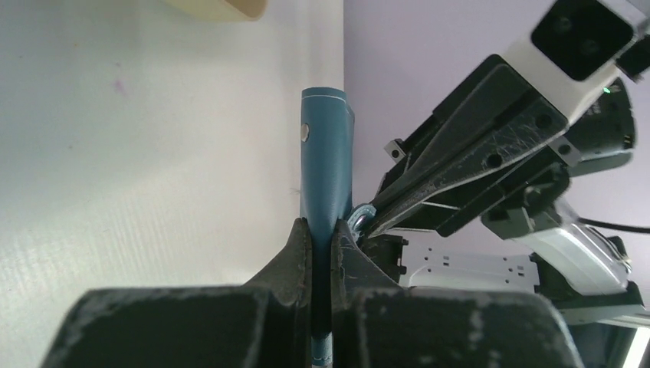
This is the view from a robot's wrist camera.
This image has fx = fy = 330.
<question>What is the true 3D distance from the surface at <478, 68> to the surface at <295, 146>?</question>
<answer>11.4 inches</answer>
<question>Between the surface at <507, 41> and the surface at <564, 105>, what's the distance?</question>
<answer>23.2 inches</answer>
<question>From the camera's viewpoint, is the surface at <478, 68> closer in than the surface at <507, 41>?</question>
<answer>Yes</answer>
<question>distance camera the surface at <201, 136></question>
<answer>10.0 inches</answer>
